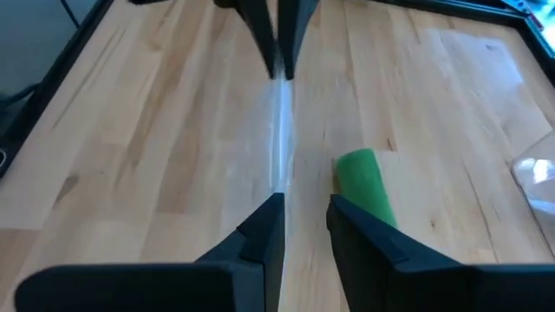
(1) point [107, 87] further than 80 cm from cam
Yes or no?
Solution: No.
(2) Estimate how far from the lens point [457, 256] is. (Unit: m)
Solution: 0.285 m.
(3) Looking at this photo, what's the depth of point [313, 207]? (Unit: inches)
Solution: 11.3 in.
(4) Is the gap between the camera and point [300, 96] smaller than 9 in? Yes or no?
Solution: No.
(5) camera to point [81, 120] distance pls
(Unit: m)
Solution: 0.297 m.
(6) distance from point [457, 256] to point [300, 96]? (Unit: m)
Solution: 0.251 m.
